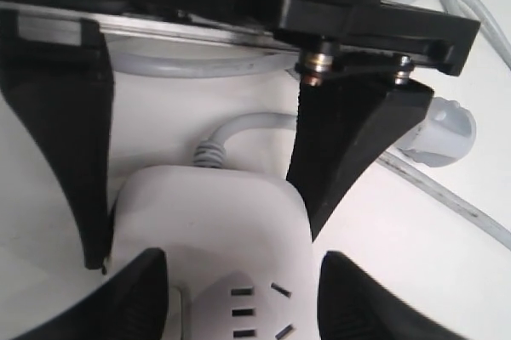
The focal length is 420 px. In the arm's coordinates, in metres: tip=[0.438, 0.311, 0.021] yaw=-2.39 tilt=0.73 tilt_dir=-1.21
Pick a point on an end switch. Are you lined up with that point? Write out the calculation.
End switch: at (174, 318)
Going straight down, the gripper lands at: (225, 305)
Offset right in the picture ≈ -0.016 m
Offset up in the picture ≈ -0.004 m
Picture right, in the arm's axes = (cos(yaw), sin(yaw)) = (cos(-2.39), sin(-2.39)) = (-0.731, -0.683)
Picture up, in the arm's axes = (-sin(yaw), cos(yaw)) = (0.683, -0.731)
Move = offset right × picture right + offset up × picture up = -0.016 × (-0.731, -0.683) + (-0.004) × (0.683, -0.731) = (0.009, 0.014) m
Goal = tip + move = (0.438, 0.311) + (0.009, 0.014) = (0.447, 0.325) m
Length of the move = √(0.009² + 0.014²) = 0.017 m
Lined up (within 0.02 m)? 0.017 < 0.02, so yes
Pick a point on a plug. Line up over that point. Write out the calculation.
Plug: at (439, 131)
Going straight down, the gripper lands at: (225, 305)
Offset right in the picture ≈ 0.107 m
Offset up in the picture ≈ 0.082 m
Picture right, in the arm's axes = (cos(yaw), sin(yaw)) = (cos(-2.39), sin(-2.39)) = (-0.731, -0.683)
Picture up, in the arm's axes = (-sin(yaw), cos(yaw)) = (0.683, -0.731)
Move = offset right × picture right + offset up × picture up = 0.107 × (-0.731, -0.683) + 0.082 × (0.683, -0.731) = (-0.022, -0.133) m
Goal = tip + move = (0.438, 0.311) + (-0.022, -0.133) = (0.416, 0.178) m
Length of the move = √((-0.022)² + (-0.133)²) = 0.135 m
Already lined up (within 0.02 m)? 0.135 ≥ 0.02, so no
